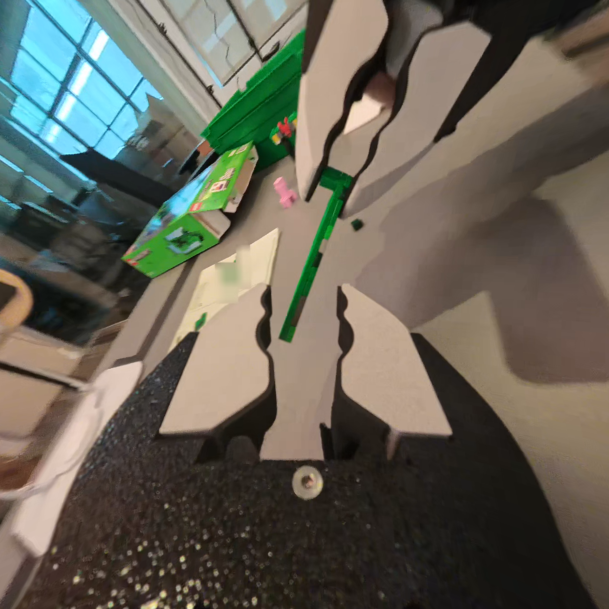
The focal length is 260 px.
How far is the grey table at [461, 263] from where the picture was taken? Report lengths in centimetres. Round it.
19 centimetres
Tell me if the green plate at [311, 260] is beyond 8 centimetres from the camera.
yes
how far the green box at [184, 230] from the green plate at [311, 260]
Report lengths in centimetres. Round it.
44 centimetres
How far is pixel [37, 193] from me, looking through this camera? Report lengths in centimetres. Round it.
418 centimetres
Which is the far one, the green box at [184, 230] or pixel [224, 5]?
pixel [224, 5]
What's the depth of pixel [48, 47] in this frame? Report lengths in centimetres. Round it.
343 centimetres
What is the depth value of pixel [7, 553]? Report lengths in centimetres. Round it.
33 centimetres
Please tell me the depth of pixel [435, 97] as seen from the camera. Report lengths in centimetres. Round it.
12 centimetres
